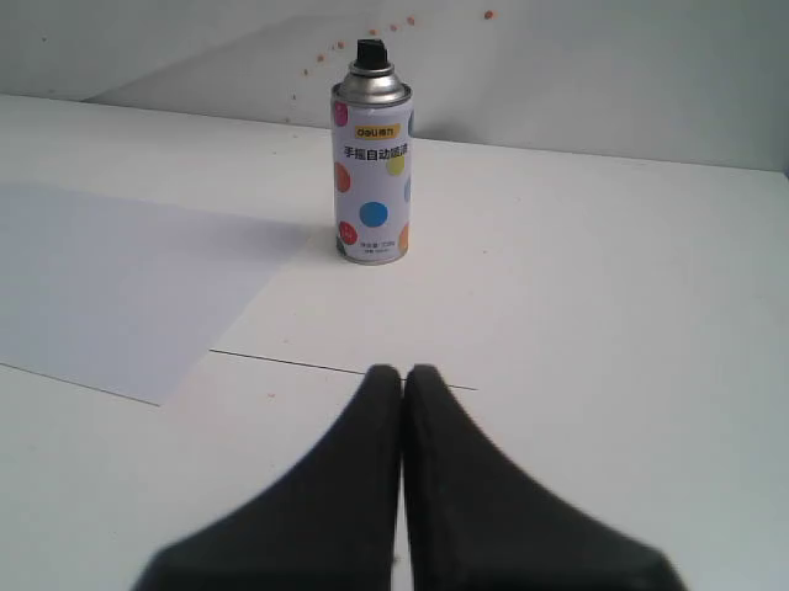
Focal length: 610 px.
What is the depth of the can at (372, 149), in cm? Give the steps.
Real size ≈ 16.4 cm
Edges: (372, 40), (372, 264)
Size in the image = 264 − 40 = 224 px
Depth = focal length × real size ÷ size in the image = 610 × 16.4 ÷ 224 = 44.7 cm
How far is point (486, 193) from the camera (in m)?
0.591
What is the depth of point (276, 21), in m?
0.666
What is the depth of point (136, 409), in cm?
34.9
